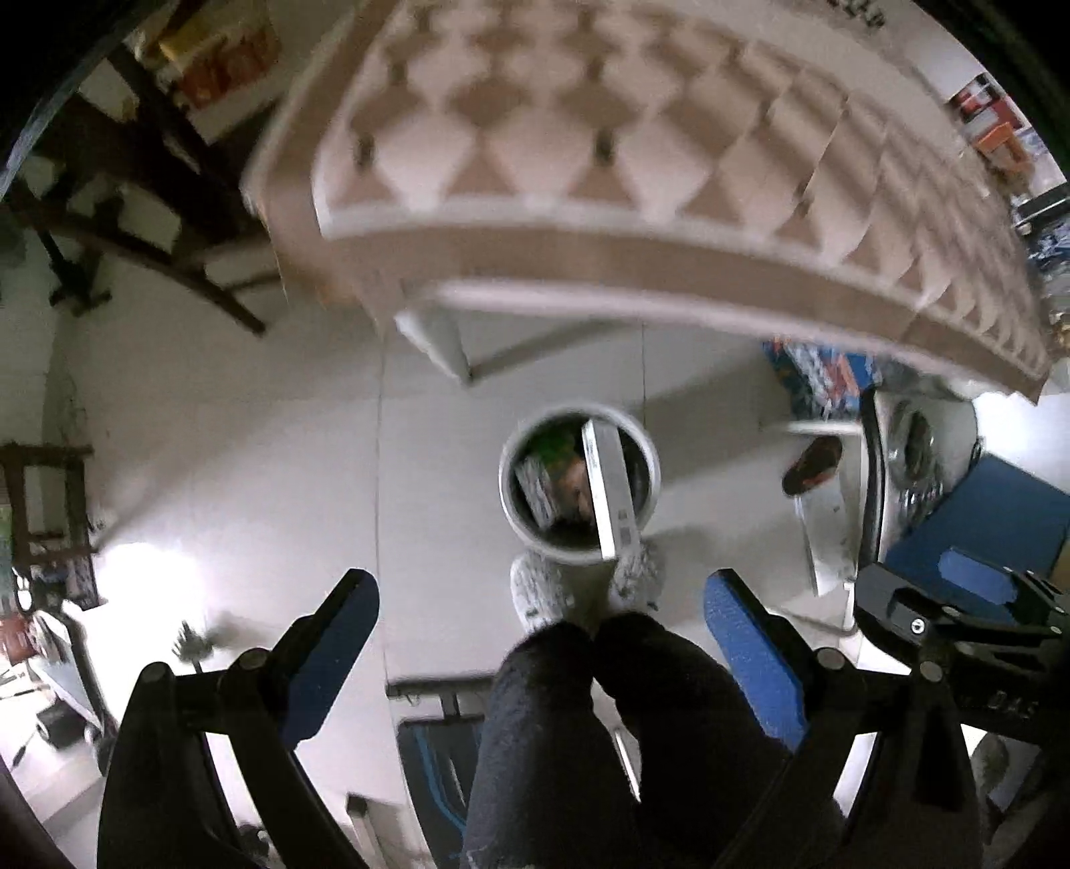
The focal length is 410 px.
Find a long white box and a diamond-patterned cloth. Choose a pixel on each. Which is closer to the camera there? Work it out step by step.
Long white box: pixel (609, 492), depth ≈ 60.6 cm
Diamond-patterned cloth: pixel (602, 168), depth ≈ 15.7 cm
Compare the depths: 15.7 < 60.6
Closer to the camera: diamond-patterned cloth
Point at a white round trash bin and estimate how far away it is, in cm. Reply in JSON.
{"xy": [519, 519], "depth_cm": 62.8}
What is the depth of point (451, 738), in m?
0.759
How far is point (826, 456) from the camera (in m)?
0.918
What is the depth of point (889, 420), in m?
0.485
